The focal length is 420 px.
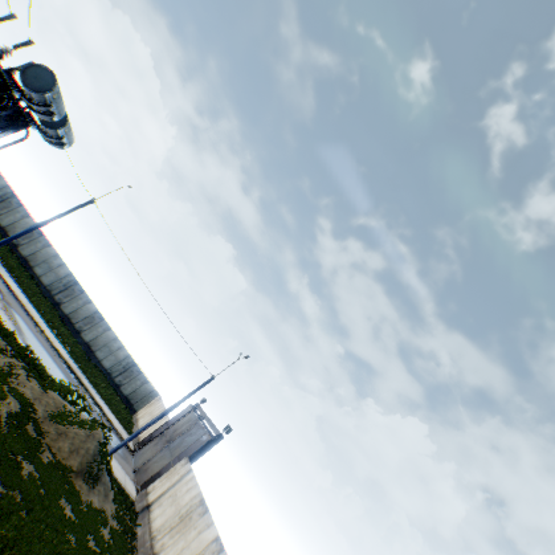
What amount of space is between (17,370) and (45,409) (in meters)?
2.30

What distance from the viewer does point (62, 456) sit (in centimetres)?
2116

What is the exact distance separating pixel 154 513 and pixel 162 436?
12823mm

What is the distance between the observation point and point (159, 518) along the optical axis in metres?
24.2

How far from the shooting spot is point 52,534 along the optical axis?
614 inches

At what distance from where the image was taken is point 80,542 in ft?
57.0

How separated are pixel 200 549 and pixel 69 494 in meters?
5.98

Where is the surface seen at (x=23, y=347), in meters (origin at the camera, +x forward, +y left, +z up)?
(22.93, 12.27, -3.40)

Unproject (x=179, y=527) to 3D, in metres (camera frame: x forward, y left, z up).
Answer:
(22.04, 4.57, -12.22)

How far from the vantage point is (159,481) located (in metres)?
28.8

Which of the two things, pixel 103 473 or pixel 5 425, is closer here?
pixel 5 425

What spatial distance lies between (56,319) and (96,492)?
24.6m

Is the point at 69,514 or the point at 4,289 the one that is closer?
the point at 69,514

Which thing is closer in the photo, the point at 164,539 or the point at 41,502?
the point at 41,502

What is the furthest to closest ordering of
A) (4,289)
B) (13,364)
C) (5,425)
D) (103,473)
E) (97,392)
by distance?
1. (97,392)
2. (4,289)
3. (103,473)
4. (13,364)
5. (5,425)

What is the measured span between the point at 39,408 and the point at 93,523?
224 inches

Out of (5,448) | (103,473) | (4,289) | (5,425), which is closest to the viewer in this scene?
(5,448)

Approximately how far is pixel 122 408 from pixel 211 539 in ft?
93.2

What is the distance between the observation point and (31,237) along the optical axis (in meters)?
48.8

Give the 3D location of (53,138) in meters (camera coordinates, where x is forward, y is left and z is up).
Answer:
(14.25, 6.88, 4.41)

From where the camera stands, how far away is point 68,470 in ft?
67.7

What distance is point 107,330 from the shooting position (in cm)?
5051

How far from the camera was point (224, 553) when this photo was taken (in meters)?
18.0
